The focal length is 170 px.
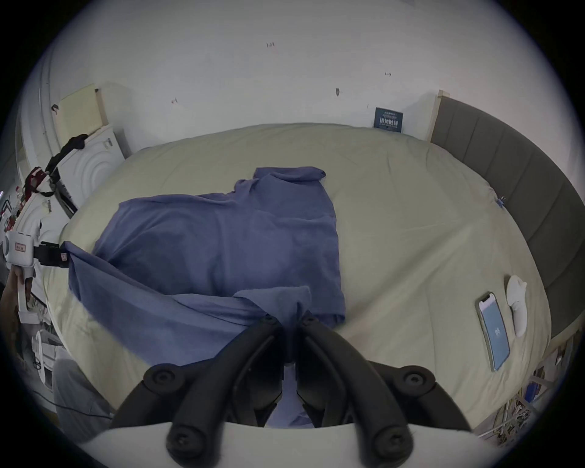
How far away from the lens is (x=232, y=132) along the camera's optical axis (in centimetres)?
71.3

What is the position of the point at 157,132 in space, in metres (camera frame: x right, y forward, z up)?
(-0.954, 0.832, 0.717)

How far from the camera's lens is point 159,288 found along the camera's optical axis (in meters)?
0.203

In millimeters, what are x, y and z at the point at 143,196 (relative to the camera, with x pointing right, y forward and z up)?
(-449, 386, 113)

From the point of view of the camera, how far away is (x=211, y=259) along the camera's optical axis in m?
0.234

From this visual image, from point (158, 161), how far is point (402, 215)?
920 mm

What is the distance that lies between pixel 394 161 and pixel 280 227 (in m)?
0.425

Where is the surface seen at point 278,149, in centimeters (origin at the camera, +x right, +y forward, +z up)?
(-4.7, 50.7, 27.1)

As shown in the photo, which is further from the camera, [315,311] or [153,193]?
[153,193]

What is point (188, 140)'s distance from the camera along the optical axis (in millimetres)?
736

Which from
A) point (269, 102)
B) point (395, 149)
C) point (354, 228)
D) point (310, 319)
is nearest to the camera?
point (310, 319)

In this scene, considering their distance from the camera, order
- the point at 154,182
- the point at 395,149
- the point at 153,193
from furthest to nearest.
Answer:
1. the point at 395,149
2. the point at 154,182
3. the point at 153,193

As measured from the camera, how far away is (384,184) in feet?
1.172

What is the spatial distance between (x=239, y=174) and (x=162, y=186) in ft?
0.839

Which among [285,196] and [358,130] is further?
[358,130]

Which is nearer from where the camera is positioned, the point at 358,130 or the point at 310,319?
the point at 310,319

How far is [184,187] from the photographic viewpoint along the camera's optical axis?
39.1 cm

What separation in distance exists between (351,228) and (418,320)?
176 mm

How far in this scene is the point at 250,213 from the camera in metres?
0.290

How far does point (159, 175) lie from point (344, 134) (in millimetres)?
721

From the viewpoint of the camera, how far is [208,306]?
0.159 meters

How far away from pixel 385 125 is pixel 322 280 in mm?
1007

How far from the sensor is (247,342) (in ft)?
0.227
